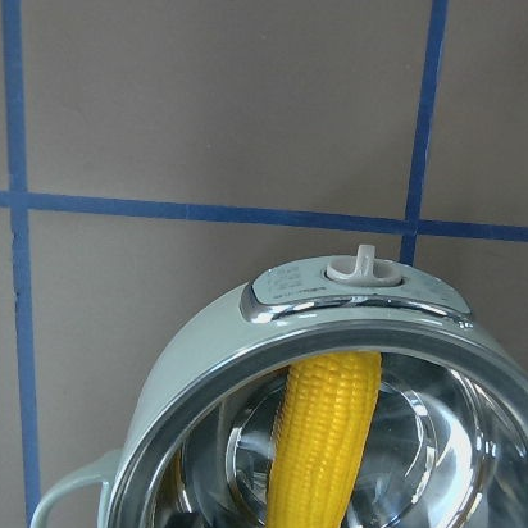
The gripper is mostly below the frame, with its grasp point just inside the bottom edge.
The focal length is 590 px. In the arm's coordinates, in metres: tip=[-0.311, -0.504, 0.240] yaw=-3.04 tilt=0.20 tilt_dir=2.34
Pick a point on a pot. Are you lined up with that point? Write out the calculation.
Pot: at (470, 477)
Where the gripper would land: (306, 303)
Offset right in the image: about 0.100 m
Offset up in the image: about -0.106 m
Image right, in the arm's axes = (cos(yaw), sin(yaw)) = (cos(-3.04), sin(-3.04)) = (-0.995, -0.101)
Image up, in the arm's axes = (-sin(yaw), cos(yaw)) = (0.101, -0.995)
Move = offset right * image right + offset up * image up = 0.100 * (-0.995, -0.101) + (-0.106) * (0.101, -0.995) = (-0.110, 0.095) m
Goal = tip + move = (-0.311, -0.504) + (-0.110, 0.095) = (-0.421, -0.409) m
Distance to move = sqrt((-0.110)^2 + 0.095^2) = 0.145 m
Lined up (within 0.02 m)? 0.145 >= 0.02, so no
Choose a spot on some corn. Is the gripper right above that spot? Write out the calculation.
Corn: at (324, 415)
Where the gripper would land: (306, 303)
Offset right in the image: about 0.001 m
Offset up in the image: about -0.037 m
Image right, in the arm's axes = (cos(yaw), sin(yaw)) = (cos(-3.04), sin(-3.04)) = (-0.995, -0.101)
Image up, in the arm's axes = (-sin(yaw), cos(yaw)) = (0.101, -0.995)
Move = offset right * image right + offset up * image up = 0.001 * (-0.995, -0.101) + (-0.037) * (0.101, -0.995) = (-0.005, 0.037) m
Goal = tip + move = (-0.311, -0.504) + (-0.005, 0.037) = (-0.316, -0.467) m
Distance to move = sqrt((-0.005)^2 + 0.037^2) = 0.037 m
Lined up (within 0.02 m)? 0.037 >= 0.02, so no
